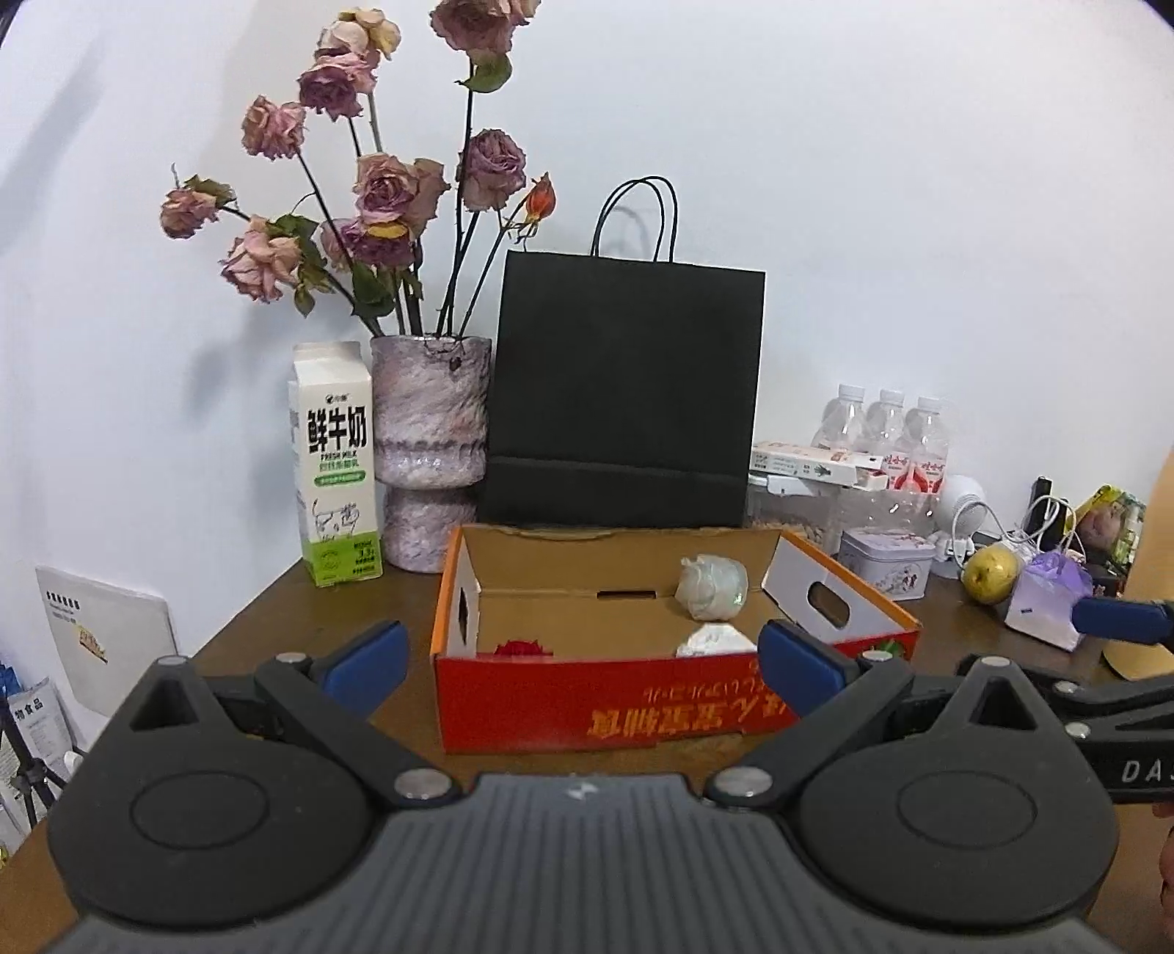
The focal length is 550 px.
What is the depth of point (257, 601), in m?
0.45
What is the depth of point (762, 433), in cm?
64.2
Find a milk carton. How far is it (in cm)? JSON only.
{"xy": [336, 470], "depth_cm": 48.3}
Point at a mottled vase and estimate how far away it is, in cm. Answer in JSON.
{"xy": [431, 456], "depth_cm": 51.4}
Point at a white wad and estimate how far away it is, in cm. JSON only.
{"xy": [710, 584], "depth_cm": 46.8}
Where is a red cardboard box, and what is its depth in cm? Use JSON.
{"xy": [661, 705], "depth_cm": 30.5}
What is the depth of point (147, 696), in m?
0.07
